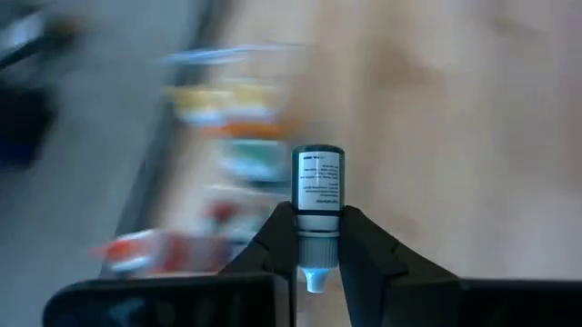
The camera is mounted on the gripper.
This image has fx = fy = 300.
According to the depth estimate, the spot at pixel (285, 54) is 0.345 m from the camera.
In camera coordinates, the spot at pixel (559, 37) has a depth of 0.243 m.
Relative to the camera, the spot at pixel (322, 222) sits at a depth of 0.088 m.
